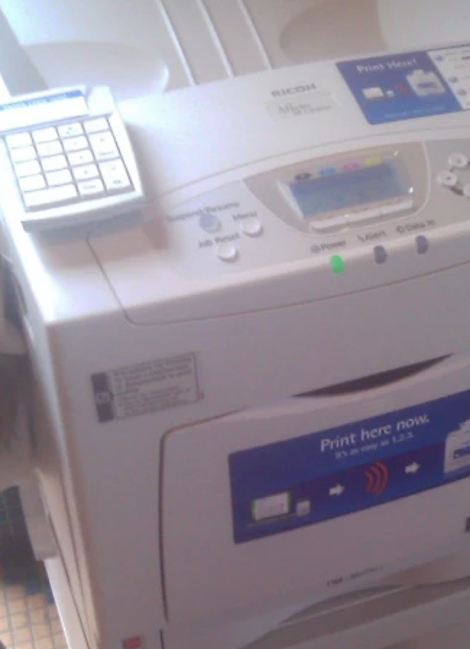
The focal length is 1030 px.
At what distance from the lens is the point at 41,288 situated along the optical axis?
65 centimetres

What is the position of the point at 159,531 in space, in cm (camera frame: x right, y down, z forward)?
(-6, 15, 75)

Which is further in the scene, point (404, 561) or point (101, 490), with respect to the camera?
point (404, 561)

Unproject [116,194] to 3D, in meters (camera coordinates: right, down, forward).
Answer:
(-0.08, -0.08, 0.67)

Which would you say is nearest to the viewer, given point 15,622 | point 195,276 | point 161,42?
point 195,276

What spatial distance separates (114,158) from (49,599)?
98 cm

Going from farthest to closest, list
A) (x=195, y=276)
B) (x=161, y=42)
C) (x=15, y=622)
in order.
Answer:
1. (x=15, y=622)
2. (x=161, y=42)
3. (x=195, y=276)

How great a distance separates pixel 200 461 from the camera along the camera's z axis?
727mm

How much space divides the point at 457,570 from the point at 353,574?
5.8 inches

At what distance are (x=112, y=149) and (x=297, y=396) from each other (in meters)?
0.21

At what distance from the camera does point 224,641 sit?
34.8 inches

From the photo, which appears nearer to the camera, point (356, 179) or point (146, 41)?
point (356, 179)

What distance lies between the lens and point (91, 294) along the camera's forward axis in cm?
65

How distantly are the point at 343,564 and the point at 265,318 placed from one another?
273 mm

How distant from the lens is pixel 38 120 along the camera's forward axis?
28.5 inches

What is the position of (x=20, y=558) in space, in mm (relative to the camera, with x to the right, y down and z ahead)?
(-323, 355, 1560)

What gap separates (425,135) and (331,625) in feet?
1.52

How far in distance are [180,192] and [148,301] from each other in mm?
94

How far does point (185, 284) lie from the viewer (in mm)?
656

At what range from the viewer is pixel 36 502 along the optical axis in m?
1.10

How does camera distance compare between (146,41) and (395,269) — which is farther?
(146,41)

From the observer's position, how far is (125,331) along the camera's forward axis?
65cm

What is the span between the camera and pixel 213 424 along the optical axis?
0.71 meters
